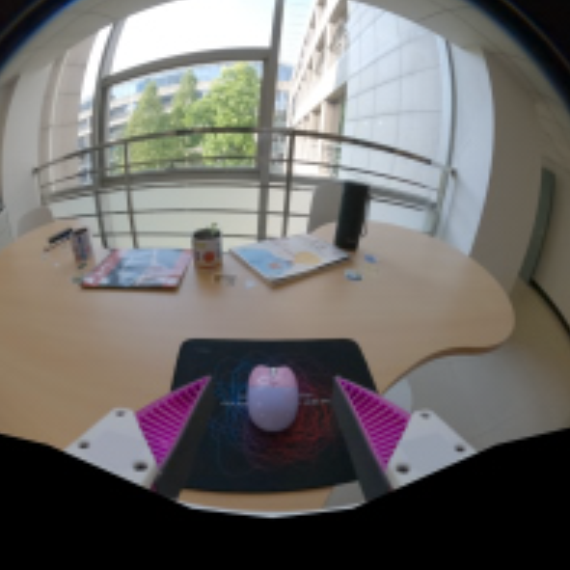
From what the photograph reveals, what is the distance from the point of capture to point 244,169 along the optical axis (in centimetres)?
177.7

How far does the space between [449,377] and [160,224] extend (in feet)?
8.115

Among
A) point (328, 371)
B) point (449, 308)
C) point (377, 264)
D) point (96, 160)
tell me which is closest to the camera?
point (328, 371)

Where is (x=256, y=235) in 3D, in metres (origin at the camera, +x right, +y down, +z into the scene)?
(-0.231, -0.399, 2.017)

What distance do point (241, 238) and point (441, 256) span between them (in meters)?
1.534

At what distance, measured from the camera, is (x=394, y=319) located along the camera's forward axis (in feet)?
1.645

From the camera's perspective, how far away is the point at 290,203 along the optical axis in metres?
1.856

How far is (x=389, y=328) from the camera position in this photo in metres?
0.475

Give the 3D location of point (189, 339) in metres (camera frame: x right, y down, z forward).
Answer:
(-0.159, 0.092, 0.396)

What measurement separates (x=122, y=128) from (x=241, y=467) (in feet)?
7.829

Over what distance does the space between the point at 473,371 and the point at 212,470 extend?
183.6 centimetres

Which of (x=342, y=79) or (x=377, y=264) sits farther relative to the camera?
(x=342, y=79)

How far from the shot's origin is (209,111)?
1509mm

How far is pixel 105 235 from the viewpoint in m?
1.916

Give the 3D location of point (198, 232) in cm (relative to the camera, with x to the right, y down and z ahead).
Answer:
(-20.6, -12.5, 57.1)

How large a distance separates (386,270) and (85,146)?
262.4cm

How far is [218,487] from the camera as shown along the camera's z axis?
0.672 feet

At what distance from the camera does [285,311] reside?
495 millimetres

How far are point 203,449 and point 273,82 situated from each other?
6.633 ft

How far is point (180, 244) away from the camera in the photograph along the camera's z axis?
2023 millimetres

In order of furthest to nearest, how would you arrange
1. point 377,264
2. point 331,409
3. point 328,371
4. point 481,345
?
point 377,264 > point 481,345 > point 328,371 > point 331,409

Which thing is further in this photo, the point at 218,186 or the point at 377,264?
the point at 218,186

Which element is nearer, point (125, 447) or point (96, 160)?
point (125, 447)
